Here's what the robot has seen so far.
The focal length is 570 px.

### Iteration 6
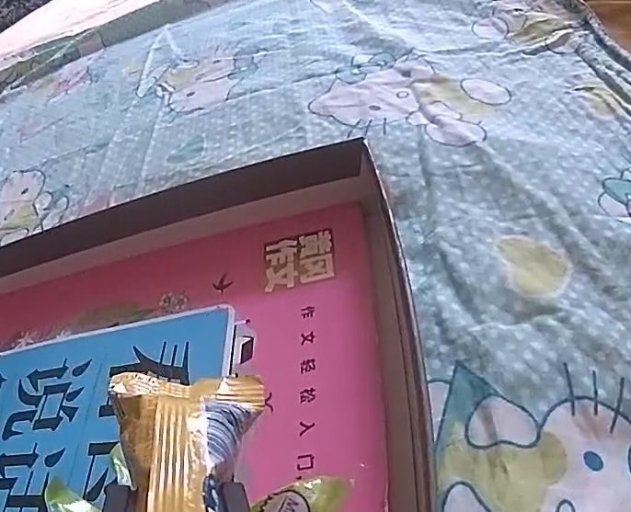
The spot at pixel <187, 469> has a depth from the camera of 10.8cm.
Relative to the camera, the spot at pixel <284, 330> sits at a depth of 21.0cm.
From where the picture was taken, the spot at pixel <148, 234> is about 26.5cm away.

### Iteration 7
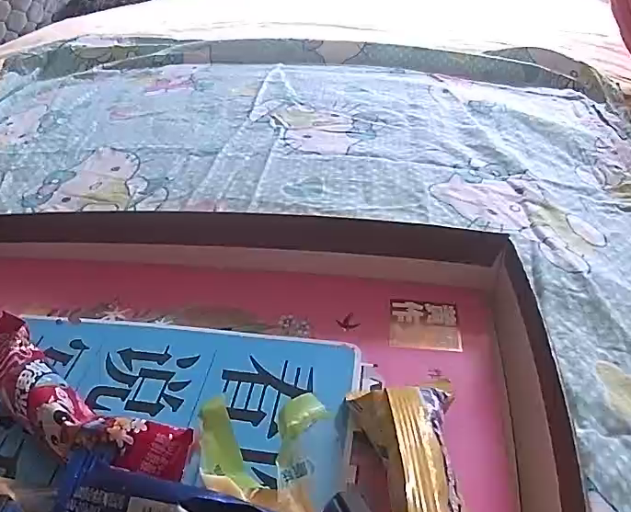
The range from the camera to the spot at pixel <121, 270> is 27.9cm.
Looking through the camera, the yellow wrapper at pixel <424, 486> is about 13.0cm away.
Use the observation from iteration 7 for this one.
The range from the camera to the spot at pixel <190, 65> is 59.6cm.
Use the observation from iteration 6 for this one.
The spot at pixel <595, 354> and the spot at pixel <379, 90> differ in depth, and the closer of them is the spot at pixel <595, 354>.
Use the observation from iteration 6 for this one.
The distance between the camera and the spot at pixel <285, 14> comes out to 46.7cm.
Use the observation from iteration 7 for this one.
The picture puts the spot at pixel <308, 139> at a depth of 42.2cm.
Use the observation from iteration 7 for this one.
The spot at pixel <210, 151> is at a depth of 40.6cm.
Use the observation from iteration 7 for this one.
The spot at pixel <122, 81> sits 56.3cm from the camera.
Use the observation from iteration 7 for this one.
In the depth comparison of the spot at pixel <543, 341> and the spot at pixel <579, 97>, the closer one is the spot at pixel <543, 341>.
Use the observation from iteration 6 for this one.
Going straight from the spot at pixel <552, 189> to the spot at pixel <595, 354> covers 8.5cm.
